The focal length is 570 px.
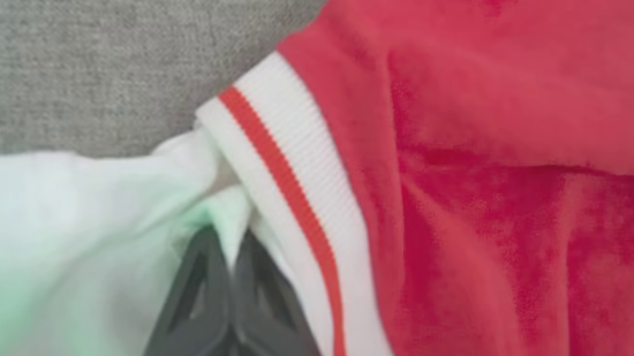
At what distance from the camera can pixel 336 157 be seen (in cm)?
11.6

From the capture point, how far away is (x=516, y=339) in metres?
0.133

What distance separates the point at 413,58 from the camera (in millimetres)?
129

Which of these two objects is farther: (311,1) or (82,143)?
(311,1)

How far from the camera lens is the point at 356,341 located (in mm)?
111

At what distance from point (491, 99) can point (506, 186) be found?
0.070 feet

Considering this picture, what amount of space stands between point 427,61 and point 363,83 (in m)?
0.017

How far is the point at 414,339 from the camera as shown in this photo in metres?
0.121

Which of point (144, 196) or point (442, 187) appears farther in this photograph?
point (442, 187)

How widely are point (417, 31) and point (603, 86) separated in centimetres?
5.5

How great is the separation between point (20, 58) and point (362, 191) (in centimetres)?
7.2

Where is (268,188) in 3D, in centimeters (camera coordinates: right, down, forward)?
(-0.9, 0.2, 10.5)

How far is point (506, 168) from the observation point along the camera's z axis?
0.459ft

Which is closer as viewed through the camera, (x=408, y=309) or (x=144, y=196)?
(x=144, y=196)

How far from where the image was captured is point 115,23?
110 mm

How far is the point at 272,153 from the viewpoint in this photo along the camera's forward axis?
0.356ft

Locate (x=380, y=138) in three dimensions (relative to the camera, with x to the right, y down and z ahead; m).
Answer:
(0.013, -0.008, 0.121)
